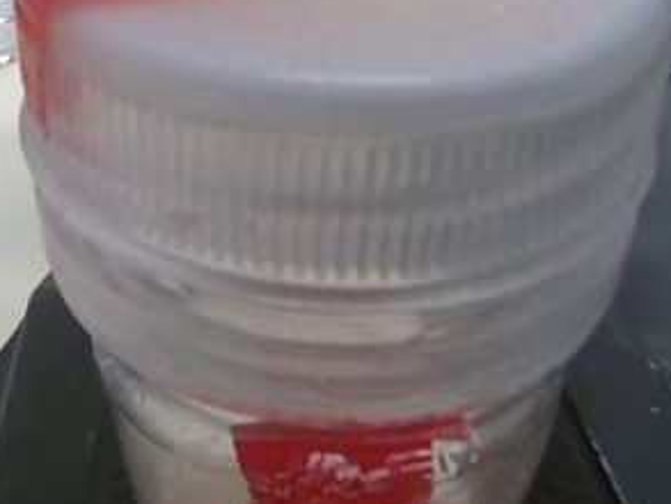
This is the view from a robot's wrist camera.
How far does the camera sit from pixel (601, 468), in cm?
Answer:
It's about 6.1 cm away.
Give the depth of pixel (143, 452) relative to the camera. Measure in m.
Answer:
The depth is 0.062 m.
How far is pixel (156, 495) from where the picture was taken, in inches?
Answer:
2.5 in.
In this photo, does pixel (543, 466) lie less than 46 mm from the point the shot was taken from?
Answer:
No.
